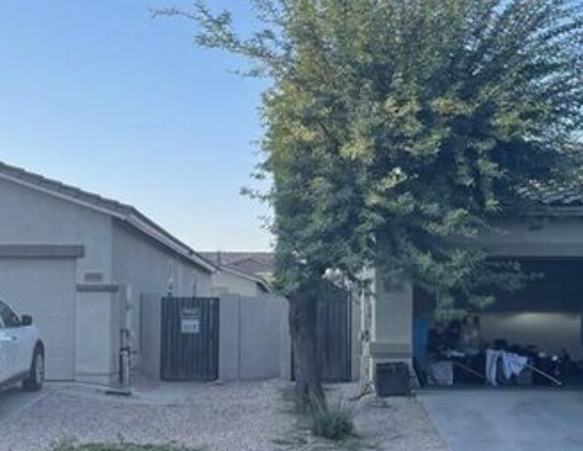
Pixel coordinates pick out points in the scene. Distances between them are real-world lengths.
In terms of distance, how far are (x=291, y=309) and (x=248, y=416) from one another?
167 centimetres

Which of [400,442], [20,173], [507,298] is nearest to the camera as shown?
[400,442]

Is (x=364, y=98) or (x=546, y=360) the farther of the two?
(x=546, y=360)

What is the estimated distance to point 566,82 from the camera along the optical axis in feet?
52.1

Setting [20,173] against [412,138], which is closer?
[412,138]

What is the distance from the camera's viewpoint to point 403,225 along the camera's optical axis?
588 inches

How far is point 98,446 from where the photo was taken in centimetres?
1280

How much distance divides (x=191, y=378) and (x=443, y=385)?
18.7 feet

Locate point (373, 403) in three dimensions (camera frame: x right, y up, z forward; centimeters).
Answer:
(124, -268, 1746)

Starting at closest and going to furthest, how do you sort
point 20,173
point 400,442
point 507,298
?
point 400,442 < point 20,173 < point 507,298

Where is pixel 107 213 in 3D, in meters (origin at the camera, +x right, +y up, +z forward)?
(-3.13, 0.22, 19.71)

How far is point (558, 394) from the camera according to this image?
60.7 ft

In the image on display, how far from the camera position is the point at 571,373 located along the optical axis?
2253 centimetres

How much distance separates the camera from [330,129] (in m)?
15.1

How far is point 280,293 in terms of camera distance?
51.6ft

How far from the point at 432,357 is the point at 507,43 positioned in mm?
7133

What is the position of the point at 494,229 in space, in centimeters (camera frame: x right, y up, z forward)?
(305, -5, 1727)

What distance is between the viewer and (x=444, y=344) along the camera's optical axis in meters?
21.5

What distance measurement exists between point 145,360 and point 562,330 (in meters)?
9.26

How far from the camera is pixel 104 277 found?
19697mm

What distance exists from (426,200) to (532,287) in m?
11.3

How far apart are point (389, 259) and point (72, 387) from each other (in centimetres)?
679

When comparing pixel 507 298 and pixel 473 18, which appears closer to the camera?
pixel 473 18
